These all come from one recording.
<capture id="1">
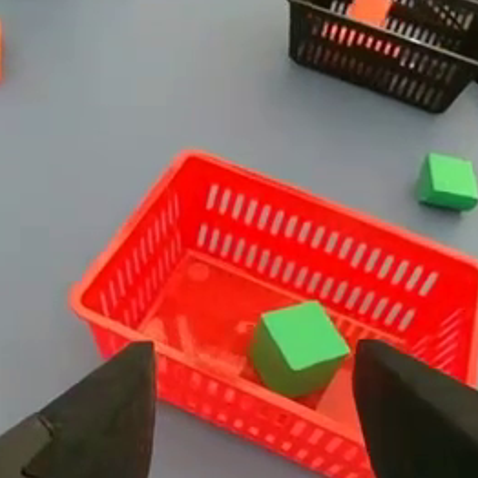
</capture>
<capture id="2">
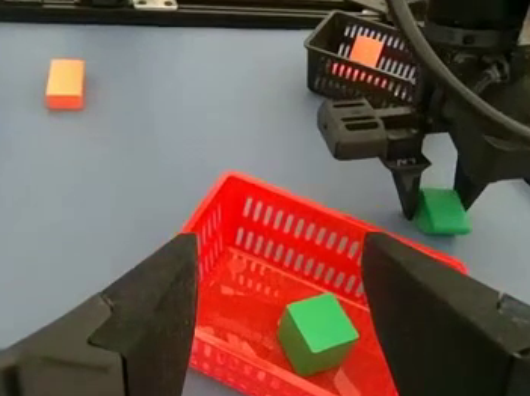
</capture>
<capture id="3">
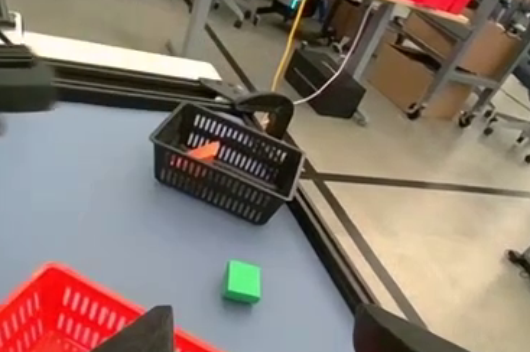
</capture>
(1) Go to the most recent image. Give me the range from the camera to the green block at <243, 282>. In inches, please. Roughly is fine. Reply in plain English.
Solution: The green block at <243, 282> appears at a camera distance of 16 inches.
